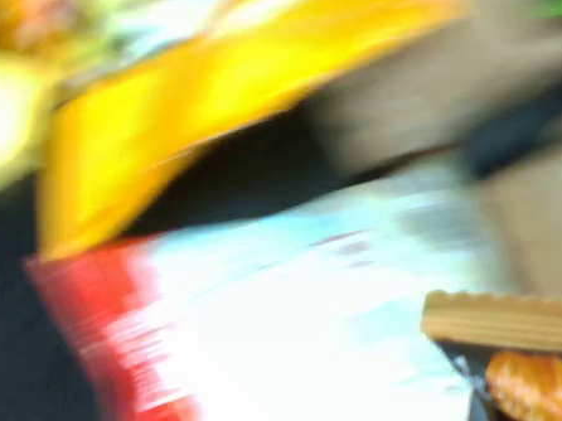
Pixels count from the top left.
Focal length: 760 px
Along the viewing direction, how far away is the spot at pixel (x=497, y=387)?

~10.5 cm

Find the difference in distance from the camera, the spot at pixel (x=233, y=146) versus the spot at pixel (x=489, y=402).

~26.2 cm

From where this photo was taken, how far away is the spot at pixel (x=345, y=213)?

~34.6 cm

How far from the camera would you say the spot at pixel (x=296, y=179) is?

~36.6 cm

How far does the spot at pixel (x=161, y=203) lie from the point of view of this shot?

~35.3 cm

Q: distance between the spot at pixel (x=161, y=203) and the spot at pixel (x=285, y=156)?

~6.3 cm

